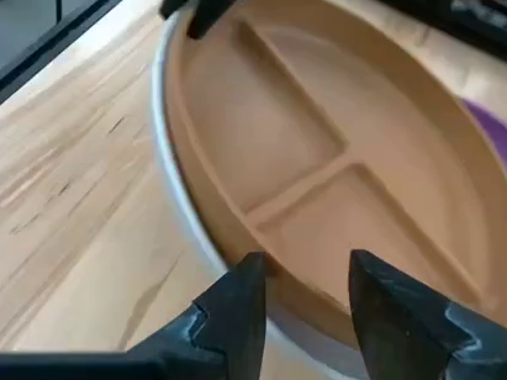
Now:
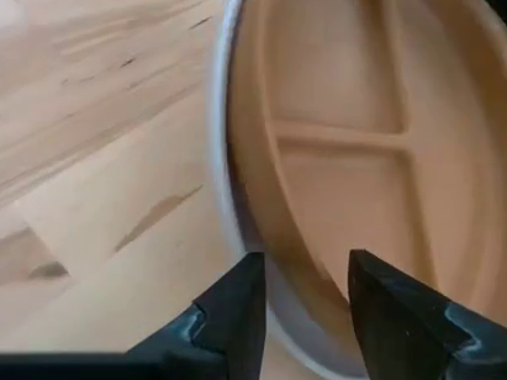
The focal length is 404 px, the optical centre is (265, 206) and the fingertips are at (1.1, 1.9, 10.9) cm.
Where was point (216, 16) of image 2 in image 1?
[130, 111]
